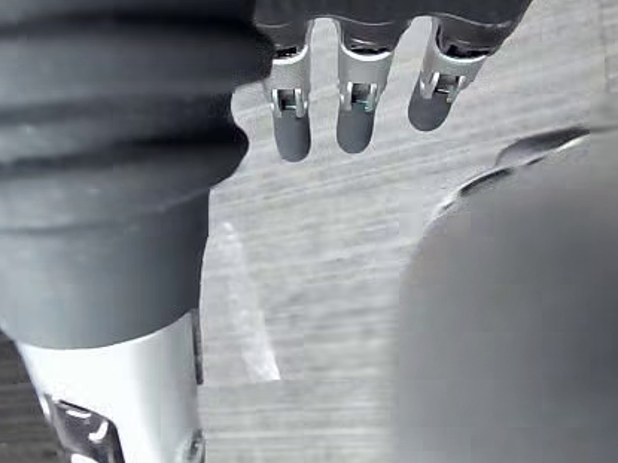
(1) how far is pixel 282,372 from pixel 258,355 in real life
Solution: Straight line: 5.1 centimeters.
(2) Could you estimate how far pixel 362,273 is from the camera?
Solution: I'd estimate 66.8 centimeters.
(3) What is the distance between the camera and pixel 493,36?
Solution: Estimated at 10.4 centimeters.
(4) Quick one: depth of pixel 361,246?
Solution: Roughly 66.1 centimeters from the viewpoint.
